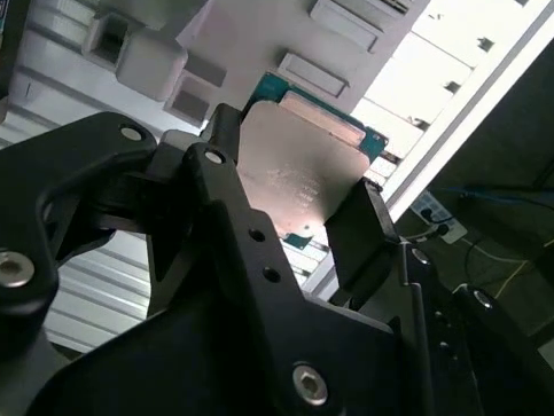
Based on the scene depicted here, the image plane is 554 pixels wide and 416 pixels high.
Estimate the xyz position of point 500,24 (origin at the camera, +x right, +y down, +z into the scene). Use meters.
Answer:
(0.173, -0.142, 0.346)

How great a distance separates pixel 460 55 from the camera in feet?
1.183

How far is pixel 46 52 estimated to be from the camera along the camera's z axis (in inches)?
14.14

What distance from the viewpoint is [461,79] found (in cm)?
37.1

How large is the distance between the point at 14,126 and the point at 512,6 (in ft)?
1.403

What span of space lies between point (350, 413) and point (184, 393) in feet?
0.085

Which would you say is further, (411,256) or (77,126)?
(411,256)

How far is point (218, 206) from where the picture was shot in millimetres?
89

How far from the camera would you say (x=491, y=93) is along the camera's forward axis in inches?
14.80

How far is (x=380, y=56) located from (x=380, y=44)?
10 millimetres

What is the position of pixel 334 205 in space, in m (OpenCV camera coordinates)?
(0.019, -0.001, 0.153)

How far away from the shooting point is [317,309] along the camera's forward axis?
87mm

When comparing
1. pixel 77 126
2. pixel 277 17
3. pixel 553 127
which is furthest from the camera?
pixel 553 127

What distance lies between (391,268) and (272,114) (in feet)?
0.183

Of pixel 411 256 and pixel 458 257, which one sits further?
pixel 458 257

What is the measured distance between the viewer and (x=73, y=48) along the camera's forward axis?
358 millimetres

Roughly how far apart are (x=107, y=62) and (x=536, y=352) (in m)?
0.316

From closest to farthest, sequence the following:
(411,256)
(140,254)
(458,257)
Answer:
(411,256)
(140,254)
(458,257)

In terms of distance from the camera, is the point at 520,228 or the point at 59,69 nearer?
the point at 59,69

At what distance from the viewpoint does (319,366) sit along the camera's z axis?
0.067 meters

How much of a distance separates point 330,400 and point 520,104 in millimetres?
1350

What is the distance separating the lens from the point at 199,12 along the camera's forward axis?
294 millimetres

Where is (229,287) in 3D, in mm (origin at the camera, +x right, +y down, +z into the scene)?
(-8, 13, 76)
